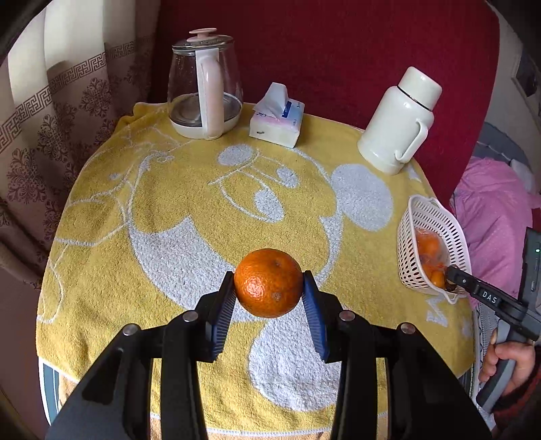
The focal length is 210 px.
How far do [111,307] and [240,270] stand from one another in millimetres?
206

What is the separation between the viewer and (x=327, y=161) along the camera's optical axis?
38.1cm

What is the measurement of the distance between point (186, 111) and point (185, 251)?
0.946 feet

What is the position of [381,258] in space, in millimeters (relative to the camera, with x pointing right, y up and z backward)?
(174, -55, -285)

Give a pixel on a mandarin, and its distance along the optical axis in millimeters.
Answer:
(269, 283), 99 millimeters

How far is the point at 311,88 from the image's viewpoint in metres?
0.711

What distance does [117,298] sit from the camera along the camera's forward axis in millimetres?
192

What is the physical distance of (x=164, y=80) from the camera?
70.6 centimetres

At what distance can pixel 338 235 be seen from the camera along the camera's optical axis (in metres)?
0.294

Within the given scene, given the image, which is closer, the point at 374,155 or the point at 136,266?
the point at 136,266

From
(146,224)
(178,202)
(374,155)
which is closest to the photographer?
(146,224)

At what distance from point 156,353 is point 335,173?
37.4cm

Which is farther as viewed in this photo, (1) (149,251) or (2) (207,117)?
(2) (207,117)

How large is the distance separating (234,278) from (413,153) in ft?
1.307

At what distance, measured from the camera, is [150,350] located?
0.061 m

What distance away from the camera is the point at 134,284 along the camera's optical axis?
208mm

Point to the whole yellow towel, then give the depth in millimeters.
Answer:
(169, 210), 268 millimeters

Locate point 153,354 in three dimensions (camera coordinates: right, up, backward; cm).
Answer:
(-4.5, -5.2, -6.1)

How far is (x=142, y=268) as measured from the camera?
22.0 centimetres
